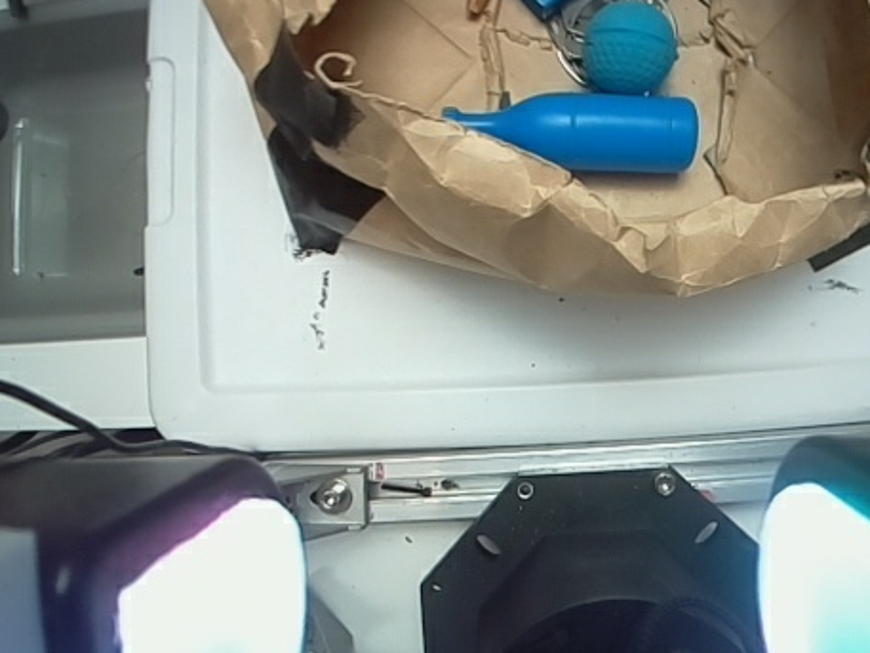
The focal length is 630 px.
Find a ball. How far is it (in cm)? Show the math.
Pixel: (629, 37)
Opposite edges: (630, 0), (630, 94)
Size in the image = 94 - 0 = 94 px
Physical size ~ 3.9 cm
Depth = focal length * physical size / size in the image = 630 * 3.9 / 94 = 26.1 cm
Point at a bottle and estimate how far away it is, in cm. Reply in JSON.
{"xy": [591, 132], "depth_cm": 26.9}
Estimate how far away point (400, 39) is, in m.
0.298
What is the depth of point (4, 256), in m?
0.311
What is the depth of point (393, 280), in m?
0.285
